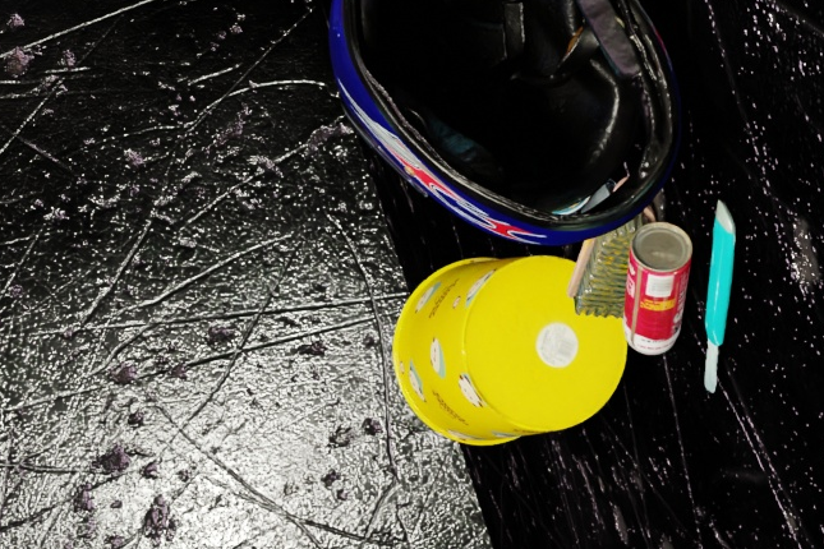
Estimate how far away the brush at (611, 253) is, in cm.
109.1
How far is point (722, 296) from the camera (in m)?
0.957
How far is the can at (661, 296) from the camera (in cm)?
103.8
